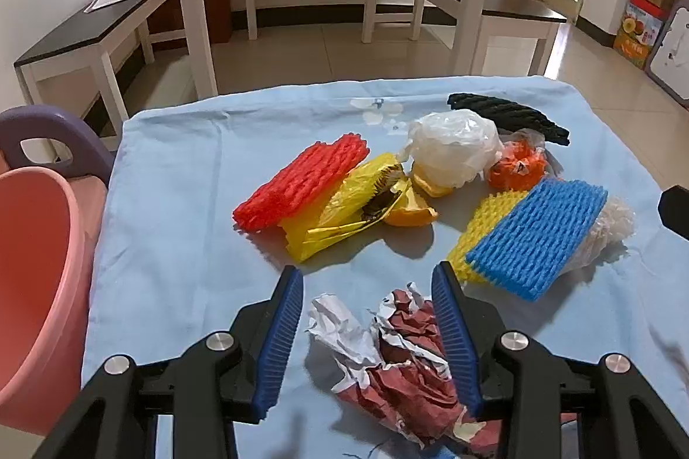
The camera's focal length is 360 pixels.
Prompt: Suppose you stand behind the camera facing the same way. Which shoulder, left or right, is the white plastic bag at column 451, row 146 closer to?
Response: Right

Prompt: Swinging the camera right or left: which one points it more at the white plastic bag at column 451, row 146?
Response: Right

